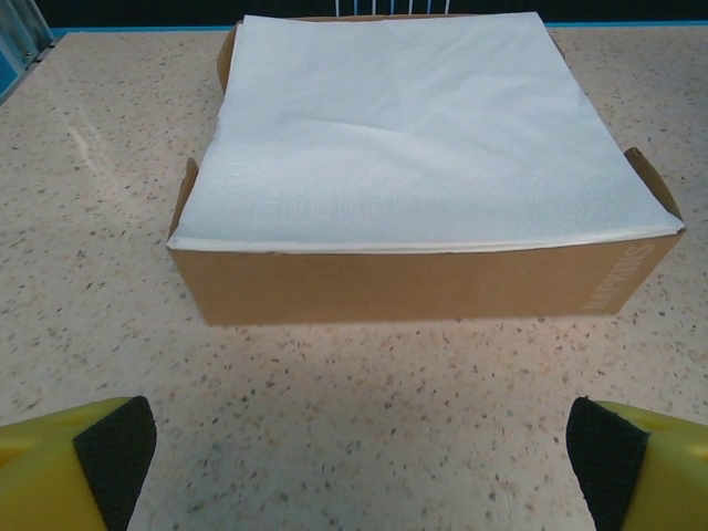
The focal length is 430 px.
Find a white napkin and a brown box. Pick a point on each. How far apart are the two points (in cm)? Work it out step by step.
White napkin: pixel (424, 135), depth ≈ 20.7 cm
Brown box: pixel (239, 288), depth ≈ 18.0 cm
Offset across the image ≈ 10.9 cm
Depth offset = 20.7 - 18.0 = 2.7 cm
Distance = √(offset across the image² + depth offset²) = √(10.9² + 2.7²) = 11.2 cm
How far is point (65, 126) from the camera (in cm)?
31.9
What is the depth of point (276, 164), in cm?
19.6
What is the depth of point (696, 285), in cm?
22.3
